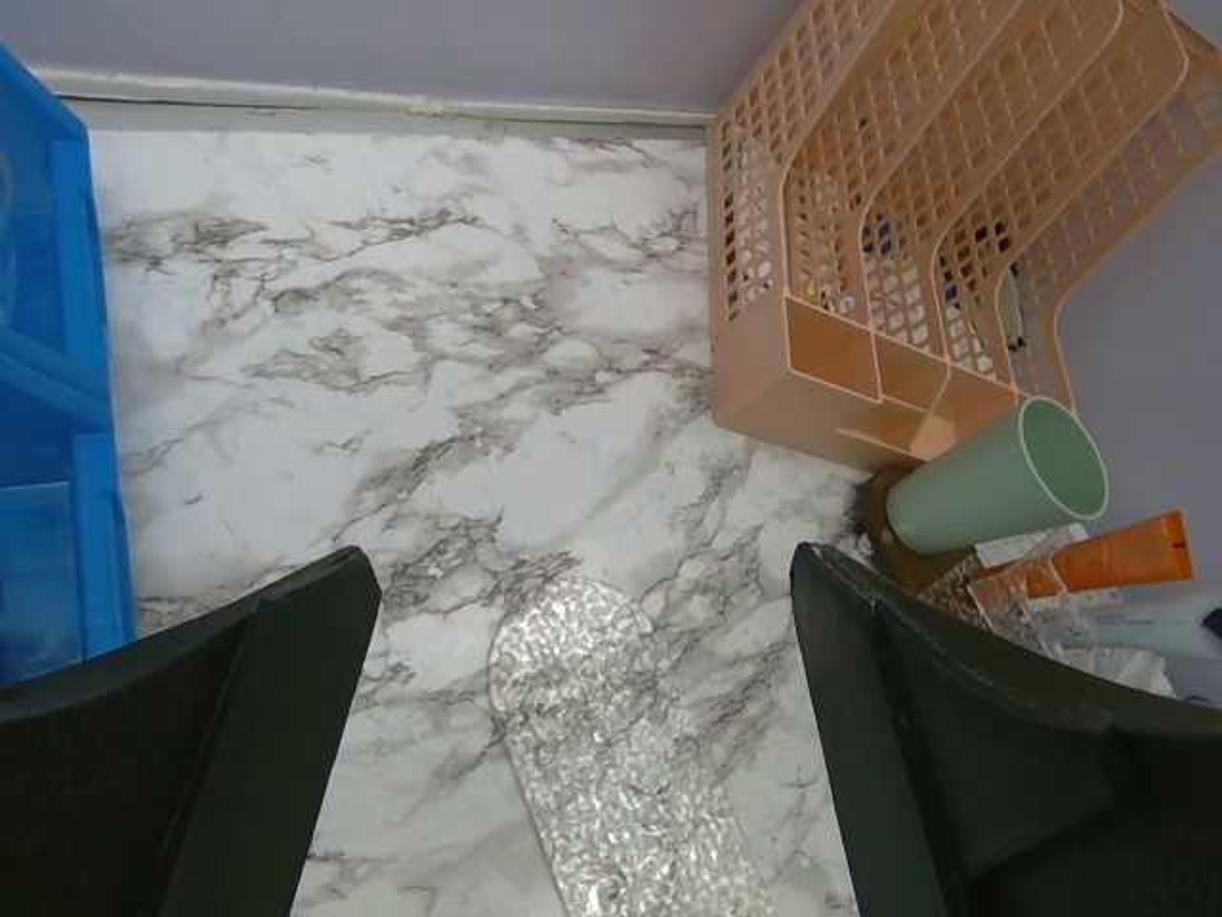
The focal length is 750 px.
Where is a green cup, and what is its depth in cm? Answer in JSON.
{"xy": [993, 480], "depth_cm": 48.4}
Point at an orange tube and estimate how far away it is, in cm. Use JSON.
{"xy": [1117, 558], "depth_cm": 49.0}
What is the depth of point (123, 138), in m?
0.428
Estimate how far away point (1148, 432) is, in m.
0.724
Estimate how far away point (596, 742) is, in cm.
42.5
